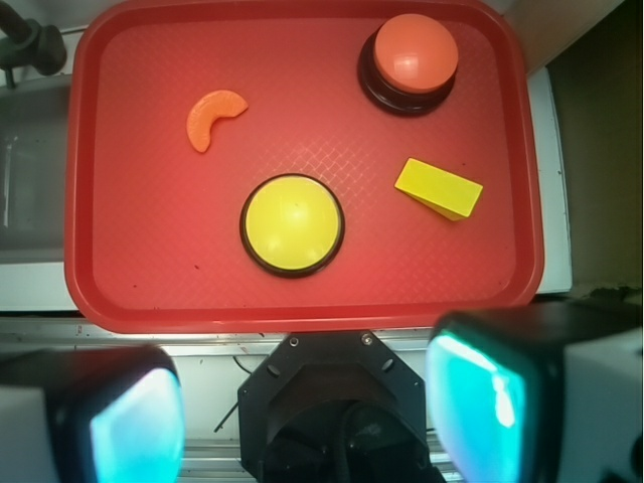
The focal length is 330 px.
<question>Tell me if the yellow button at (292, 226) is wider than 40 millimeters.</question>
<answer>Yes.</answer>
